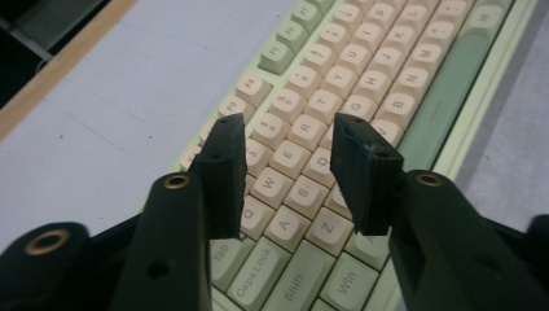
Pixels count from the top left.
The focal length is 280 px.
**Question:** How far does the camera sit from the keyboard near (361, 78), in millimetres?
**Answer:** Depth: 162 mm.

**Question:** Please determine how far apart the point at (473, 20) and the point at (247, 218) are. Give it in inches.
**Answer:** Roughly 7 in.

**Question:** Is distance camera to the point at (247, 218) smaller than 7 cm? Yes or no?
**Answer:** no

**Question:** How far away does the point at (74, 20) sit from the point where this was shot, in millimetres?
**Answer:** The point at (74, 20) sits about 1333 mm away.

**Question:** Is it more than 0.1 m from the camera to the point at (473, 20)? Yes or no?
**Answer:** yes

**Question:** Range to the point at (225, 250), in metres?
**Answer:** It's 0.14 m away.

